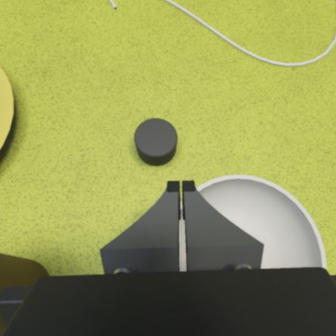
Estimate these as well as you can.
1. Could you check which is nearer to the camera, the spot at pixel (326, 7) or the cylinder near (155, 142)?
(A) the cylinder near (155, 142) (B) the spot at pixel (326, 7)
A
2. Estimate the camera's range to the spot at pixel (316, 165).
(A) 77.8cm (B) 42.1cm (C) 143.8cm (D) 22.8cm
D
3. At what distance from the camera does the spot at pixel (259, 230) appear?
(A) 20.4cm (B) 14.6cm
A
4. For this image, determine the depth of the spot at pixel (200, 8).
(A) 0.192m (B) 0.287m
B
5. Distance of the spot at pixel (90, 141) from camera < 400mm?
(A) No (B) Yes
B
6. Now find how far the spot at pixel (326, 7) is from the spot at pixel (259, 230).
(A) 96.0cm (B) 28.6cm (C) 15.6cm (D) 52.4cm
B
